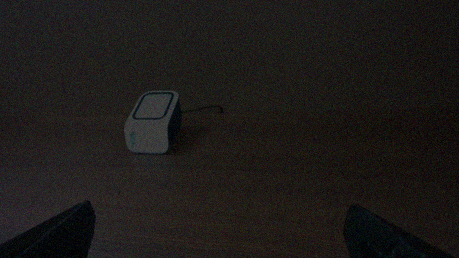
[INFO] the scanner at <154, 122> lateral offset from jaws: Left by 0.125 m.
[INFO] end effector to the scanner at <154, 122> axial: 0.369 m.
